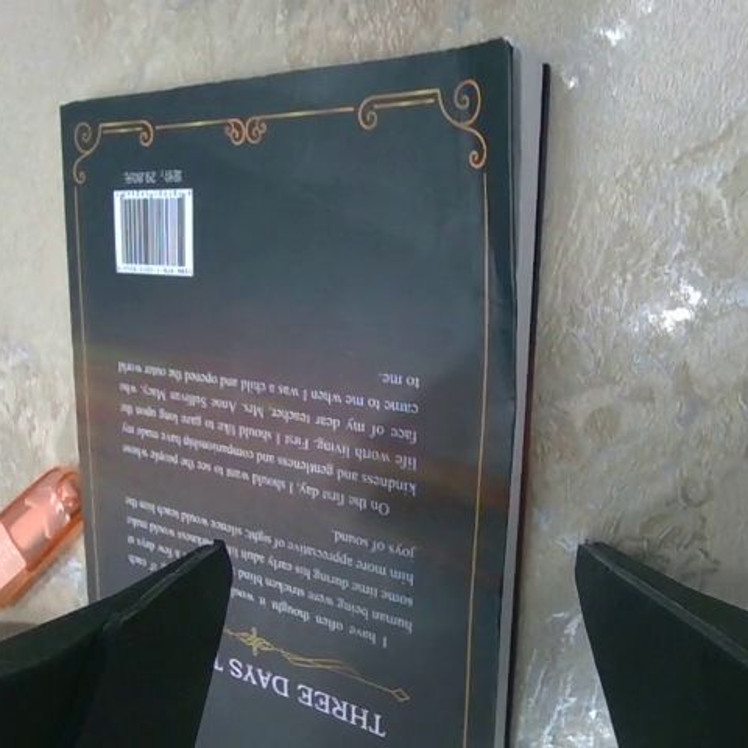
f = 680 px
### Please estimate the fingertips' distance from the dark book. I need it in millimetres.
50 mm.

